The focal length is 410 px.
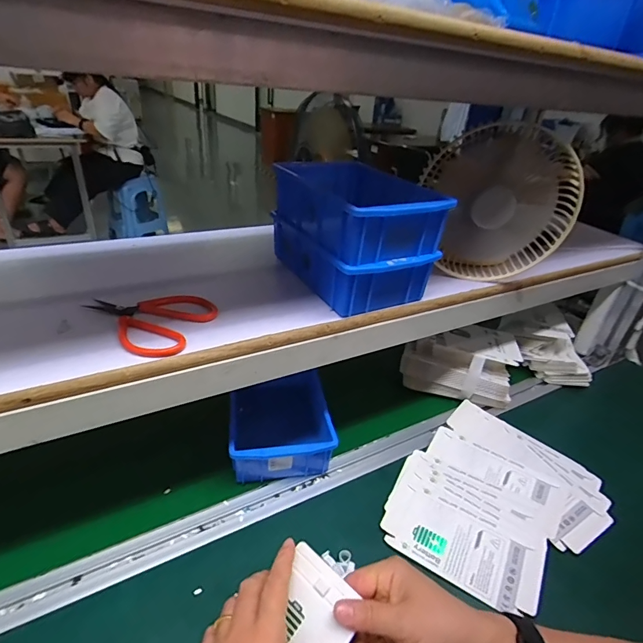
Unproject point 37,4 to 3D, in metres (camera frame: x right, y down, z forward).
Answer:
(-0.146, -0.163, 0.209)

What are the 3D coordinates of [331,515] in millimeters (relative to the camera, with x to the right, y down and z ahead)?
(12, 231, 483)

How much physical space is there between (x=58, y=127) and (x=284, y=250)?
2.48 m

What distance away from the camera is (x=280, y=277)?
0.52 m

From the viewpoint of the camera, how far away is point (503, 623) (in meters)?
0.33

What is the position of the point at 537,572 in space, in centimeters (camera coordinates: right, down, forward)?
(23.6, 27.4, 44.3)

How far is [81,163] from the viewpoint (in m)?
2.42

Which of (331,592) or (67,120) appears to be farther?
(67,120)

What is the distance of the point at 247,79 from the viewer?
0.28 m

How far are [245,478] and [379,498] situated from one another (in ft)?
0.56

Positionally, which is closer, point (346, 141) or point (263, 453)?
point (263, 453)

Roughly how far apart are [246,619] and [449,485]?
0.31 metres

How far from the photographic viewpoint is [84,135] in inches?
91.70

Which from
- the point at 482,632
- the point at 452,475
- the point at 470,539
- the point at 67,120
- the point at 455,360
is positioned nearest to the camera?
the point at 482,632

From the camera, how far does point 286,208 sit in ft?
1.64

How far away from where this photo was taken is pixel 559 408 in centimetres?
72.1

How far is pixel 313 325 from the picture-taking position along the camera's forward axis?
1.391 ft

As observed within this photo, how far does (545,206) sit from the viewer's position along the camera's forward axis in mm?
537

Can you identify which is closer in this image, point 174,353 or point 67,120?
point 174,353

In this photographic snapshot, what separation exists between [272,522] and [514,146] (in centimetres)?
54.4

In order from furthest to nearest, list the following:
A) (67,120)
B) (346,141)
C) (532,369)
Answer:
1. (67,120)
2. (346,141)
3. (532,369)

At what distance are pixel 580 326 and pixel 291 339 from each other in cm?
70.9

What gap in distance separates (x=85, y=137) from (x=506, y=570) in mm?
2795
